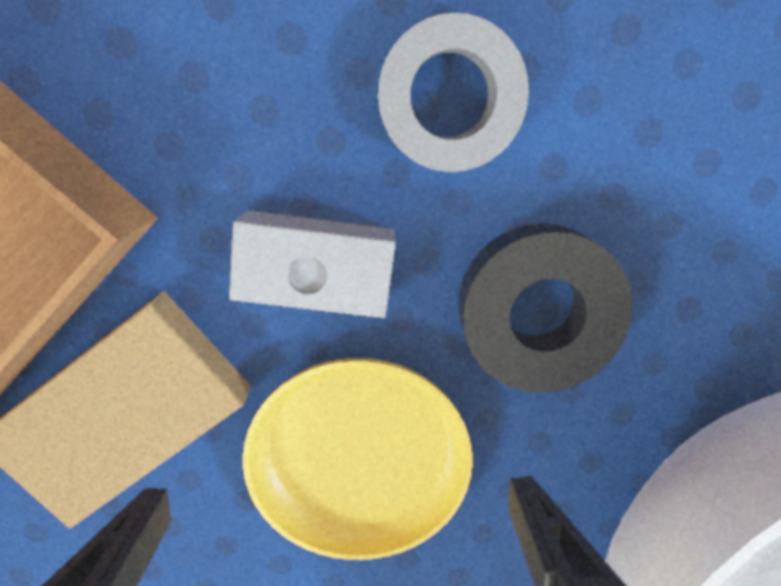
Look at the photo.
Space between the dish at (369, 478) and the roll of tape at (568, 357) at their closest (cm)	2.1
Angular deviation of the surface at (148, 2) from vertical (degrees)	90
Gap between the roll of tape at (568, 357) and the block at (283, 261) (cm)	3.2
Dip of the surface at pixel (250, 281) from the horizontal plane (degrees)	0
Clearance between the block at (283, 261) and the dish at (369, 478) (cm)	2.3
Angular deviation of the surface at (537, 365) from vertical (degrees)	90
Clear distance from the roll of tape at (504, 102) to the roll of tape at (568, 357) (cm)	3.3
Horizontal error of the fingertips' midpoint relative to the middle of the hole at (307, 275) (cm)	3.1
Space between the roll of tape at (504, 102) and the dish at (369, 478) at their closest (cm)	8.3
